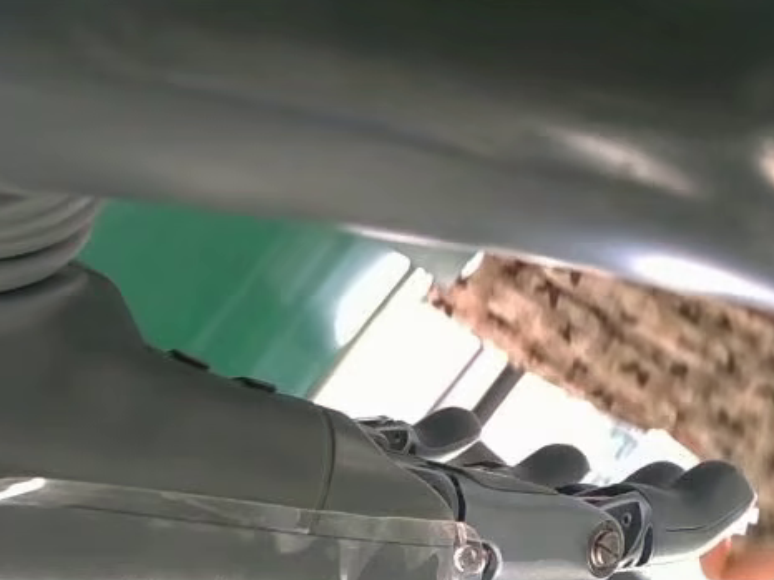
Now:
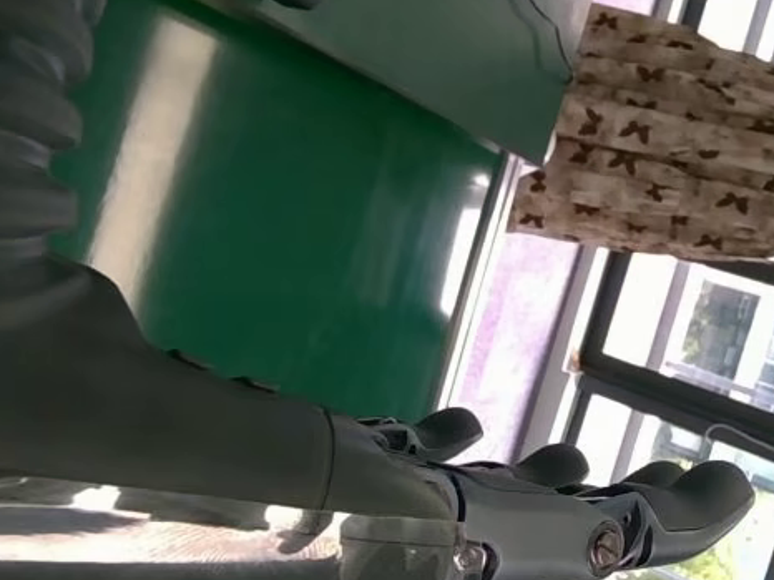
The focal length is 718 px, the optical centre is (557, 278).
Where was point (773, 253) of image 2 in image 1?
[655, 430]
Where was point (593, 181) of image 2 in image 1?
[514, 297]
